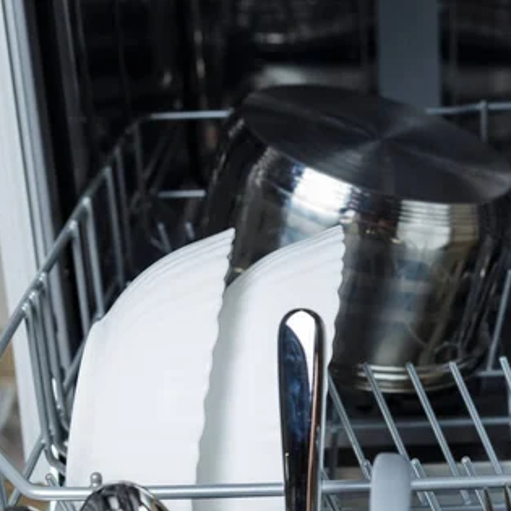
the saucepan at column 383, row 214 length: 17 cm
